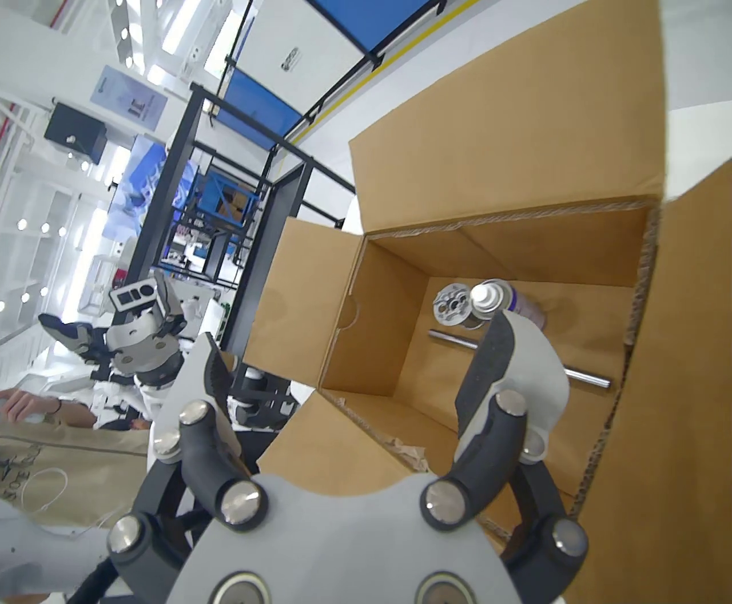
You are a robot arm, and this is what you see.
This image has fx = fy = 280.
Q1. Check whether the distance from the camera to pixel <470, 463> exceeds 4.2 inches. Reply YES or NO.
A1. NO

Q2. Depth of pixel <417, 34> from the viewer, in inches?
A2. Pixel <417, 34> sits about 78.7 inches away.

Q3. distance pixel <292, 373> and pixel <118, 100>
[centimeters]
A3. It's about 374.3 centimeters.

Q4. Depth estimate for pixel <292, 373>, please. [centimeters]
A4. The depth is 39.8 centimeters.

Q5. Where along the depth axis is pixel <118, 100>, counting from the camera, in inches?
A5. I'd say 98.5 inches.

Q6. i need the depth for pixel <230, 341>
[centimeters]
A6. It's 101.3 centimeters away.

